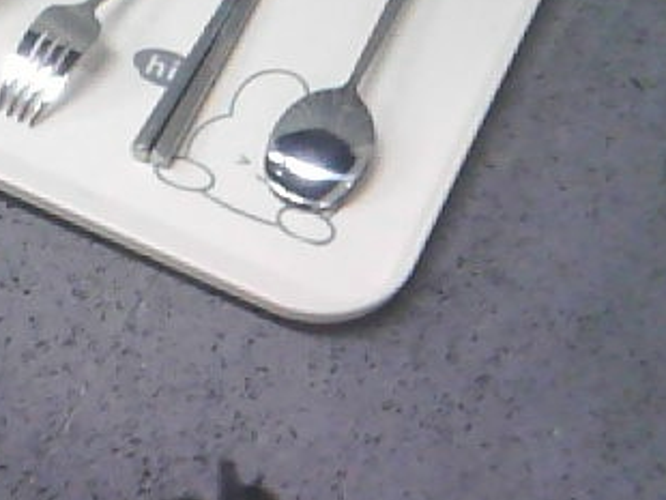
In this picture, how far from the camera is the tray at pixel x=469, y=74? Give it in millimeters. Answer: 419
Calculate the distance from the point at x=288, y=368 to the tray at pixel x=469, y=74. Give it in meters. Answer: 0.151
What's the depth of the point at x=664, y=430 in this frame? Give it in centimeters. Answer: 33.8
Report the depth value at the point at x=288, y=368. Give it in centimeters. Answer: 33.0
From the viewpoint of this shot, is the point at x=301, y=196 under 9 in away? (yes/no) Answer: no
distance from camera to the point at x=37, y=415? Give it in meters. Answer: 0.306
